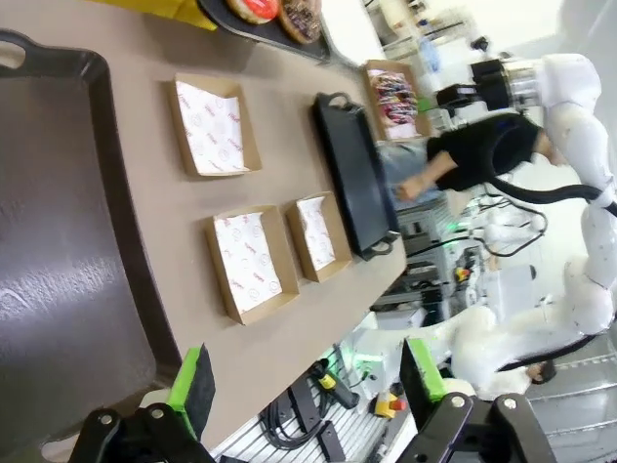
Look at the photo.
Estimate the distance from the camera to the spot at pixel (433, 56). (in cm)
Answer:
~313.3 centimetres
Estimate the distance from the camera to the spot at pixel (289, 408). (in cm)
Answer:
~70.4 centimetres
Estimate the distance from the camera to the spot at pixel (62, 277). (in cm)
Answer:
~27.5 centimetres
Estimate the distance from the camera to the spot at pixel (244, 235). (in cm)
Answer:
~49.5 centimetres
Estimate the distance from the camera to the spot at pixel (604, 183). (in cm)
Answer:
~44.1 centimetres
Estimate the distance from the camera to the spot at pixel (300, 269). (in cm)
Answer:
~58.9 centimetres
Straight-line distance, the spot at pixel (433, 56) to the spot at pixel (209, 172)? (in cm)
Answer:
~346.3 centimetres
